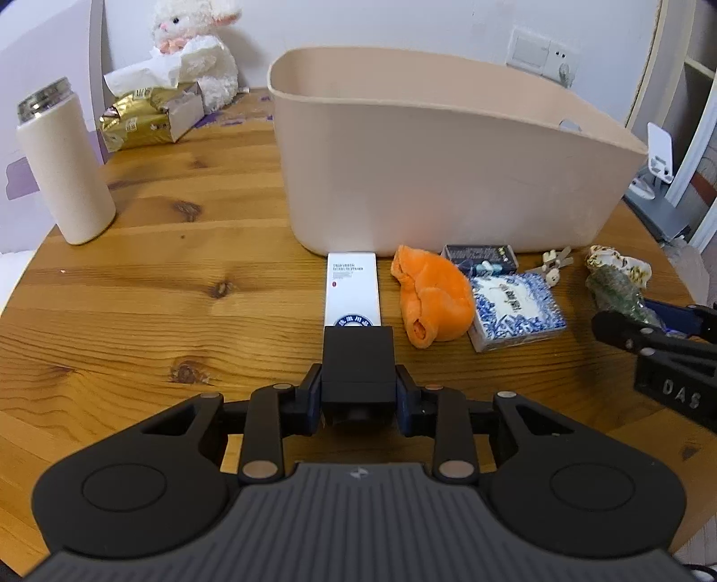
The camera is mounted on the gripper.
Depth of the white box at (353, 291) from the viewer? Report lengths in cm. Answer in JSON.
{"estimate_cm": 20.2}
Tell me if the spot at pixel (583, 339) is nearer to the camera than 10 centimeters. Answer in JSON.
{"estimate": false}
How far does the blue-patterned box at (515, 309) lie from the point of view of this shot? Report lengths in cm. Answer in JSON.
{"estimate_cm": 19.1}
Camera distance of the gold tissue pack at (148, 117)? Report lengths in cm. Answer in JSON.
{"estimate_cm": 34.0}
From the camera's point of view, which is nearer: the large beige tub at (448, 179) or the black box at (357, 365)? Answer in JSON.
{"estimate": "black box"}
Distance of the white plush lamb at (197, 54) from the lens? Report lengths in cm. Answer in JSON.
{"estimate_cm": 35.7}
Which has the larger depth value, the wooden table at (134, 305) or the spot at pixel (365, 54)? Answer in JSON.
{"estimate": "spot at pixel (365, 54)"}
